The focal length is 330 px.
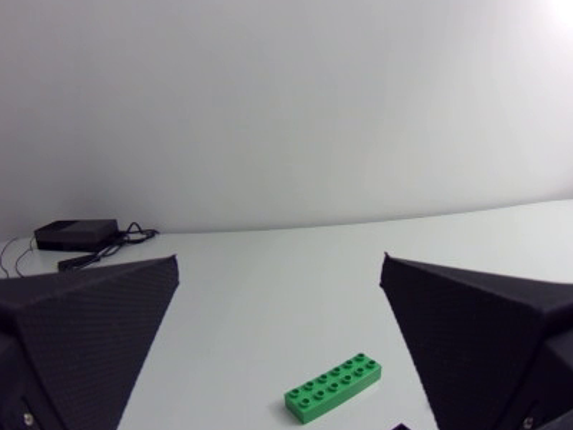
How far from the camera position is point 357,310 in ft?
1.41

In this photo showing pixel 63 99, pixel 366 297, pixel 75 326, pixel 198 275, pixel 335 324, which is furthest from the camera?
pixel 63 99

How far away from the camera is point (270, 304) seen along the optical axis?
469mm

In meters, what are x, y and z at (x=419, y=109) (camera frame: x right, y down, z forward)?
(0.328, -0.251, 0.722)

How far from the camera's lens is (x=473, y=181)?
76.7cm

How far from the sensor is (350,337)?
0.37m

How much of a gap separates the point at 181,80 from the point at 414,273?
30.49 inches

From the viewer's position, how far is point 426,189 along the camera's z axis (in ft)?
2.56

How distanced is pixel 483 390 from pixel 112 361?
93 mm

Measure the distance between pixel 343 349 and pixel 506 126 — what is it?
0.75 metres

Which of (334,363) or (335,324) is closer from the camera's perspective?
(334,363)

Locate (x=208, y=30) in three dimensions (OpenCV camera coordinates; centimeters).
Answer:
(-19.0, -44.3, 68.3)

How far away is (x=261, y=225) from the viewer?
82.7cm

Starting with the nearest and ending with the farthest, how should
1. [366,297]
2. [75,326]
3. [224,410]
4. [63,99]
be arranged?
[75,326]
[224,410]
[366,297]
[63,99]

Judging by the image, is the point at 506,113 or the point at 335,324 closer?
the point at 335,324

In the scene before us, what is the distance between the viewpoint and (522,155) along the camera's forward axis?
0.74m

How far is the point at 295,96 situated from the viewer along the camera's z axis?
728mm

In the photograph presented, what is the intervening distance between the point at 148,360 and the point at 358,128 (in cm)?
65.1

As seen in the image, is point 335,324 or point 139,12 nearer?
point 335,324

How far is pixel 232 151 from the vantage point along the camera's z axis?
0.77 meters

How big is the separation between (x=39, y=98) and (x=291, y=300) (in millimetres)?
936

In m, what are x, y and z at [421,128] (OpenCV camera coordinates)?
(0.337, -0.207, 0.735)

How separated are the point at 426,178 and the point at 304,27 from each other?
0.48 metres
